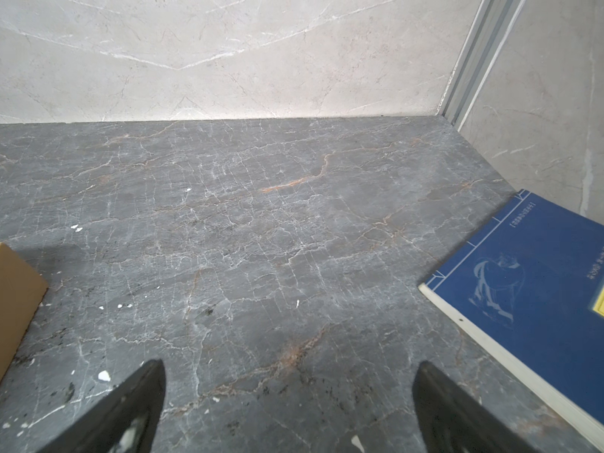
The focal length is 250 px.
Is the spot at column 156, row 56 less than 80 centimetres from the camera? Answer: Yep.
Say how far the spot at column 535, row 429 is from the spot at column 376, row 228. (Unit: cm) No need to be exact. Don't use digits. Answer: Sixteen centimetres.
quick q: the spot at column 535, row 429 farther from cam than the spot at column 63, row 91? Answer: Nope.
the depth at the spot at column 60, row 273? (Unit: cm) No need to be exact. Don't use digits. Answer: Twenty centimetres.
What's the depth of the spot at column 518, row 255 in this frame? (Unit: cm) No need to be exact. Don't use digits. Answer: Twenty-three centimetres.
